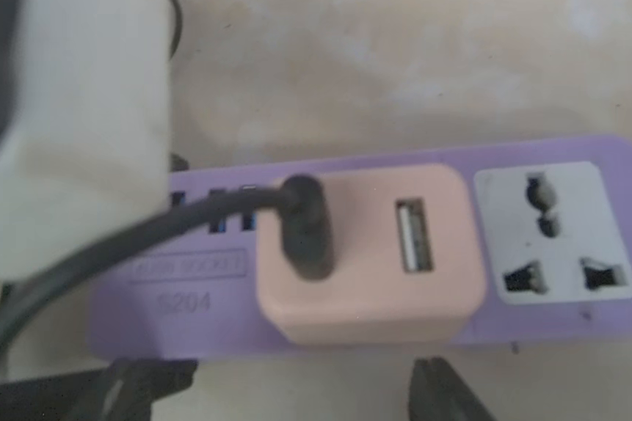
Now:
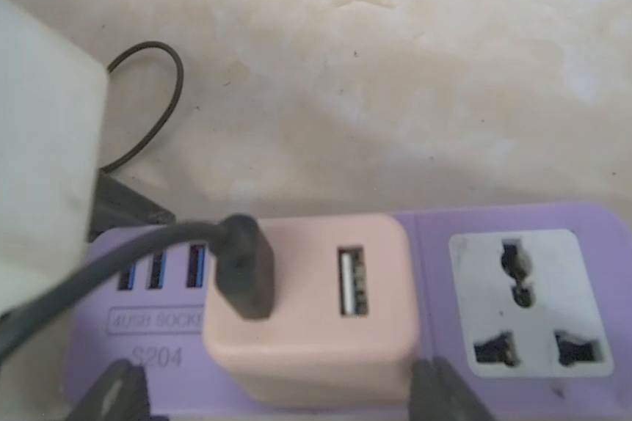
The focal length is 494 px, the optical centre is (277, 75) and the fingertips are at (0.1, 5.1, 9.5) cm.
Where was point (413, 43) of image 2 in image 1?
out of view
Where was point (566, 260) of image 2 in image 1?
[589, 191]
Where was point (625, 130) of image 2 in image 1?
[627, 63]
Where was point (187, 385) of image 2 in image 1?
[218, 330]
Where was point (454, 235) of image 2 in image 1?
[479, 170]
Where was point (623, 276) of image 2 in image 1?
out of view
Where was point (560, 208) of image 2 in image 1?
[583, 142]
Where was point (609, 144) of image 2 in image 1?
[613, 77]
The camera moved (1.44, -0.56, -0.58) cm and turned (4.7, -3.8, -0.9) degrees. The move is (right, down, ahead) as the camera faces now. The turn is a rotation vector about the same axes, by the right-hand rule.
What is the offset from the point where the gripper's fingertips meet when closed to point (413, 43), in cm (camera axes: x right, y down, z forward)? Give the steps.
Match in image 1: out of view, so can't triangulate
Estimated depth ≈ 20.1 cm
Right of the camera = (x - centre x) · depth / focal length = (413 - 277) · 20.1 / 494 = 5.5 cm
Down from the camera = (y - centre y) · depth / focal length = (43 - 75) · 20.1 / 494 = -1.3 cm
Offset = (right, down, depth) - fingertips = (5.5, -1.3, 20.1) - (0.1, 5.1, 9.5) = (5.4, -6.4, 10.6) cm
Between the fingers? no
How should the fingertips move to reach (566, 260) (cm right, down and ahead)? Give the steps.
Match in image 1: (589, 191)
Lens distortion: small
Without the rotation = (589, 191) rotated by (-4.7, 3.8, 0.9) degrees = (643, 247)
Shift in x = 643 - 566 = 77 px
Pixels from centre = 643 - 277 = 366 px
Depth = (focal length · move right - pixels from centre · move ahead) / shift = (494 · 1.44 - 366 · (-0.58)) / 77 = (711.36 - (-212.28)) / 77 = 923.64 / 77 = 12.0 cm
Right of the camera ≈ 7.0 cm
Down from the camera ≈ 4.2 cm
Offset = (right, down, depth) - fingertips = (7.0, 4.2, 12.0) - (0.1, 5.1, 9.5) = (6.9, -0.9, 2.5) cm
Between the fingers? no
